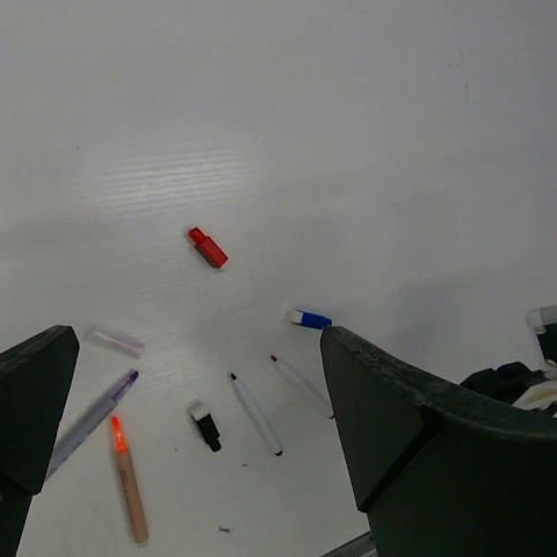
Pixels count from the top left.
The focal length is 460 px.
Question: As the camera sees it, are both 'the gripper isn't left of the orange pen at (137, 519)' and 'the orange pen at (137, 519) isn't right of the gripper' true? Return JSON.
Answer: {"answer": "yes"}

Question: Which direction, left or right, would you tug the grey pen at (67, 443) to get it farther from the middle of the image? Return JSON.
Answer: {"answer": "left"}

